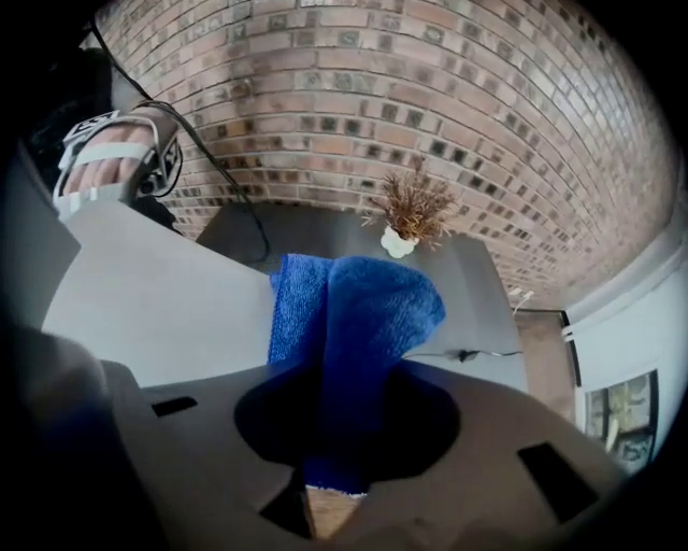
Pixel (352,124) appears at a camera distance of 36 centimeters.
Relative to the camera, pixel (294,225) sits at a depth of 55 centimeters.
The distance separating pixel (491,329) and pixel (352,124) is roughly 76 centimeters.
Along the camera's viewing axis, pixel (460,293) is 46 centimeters out.
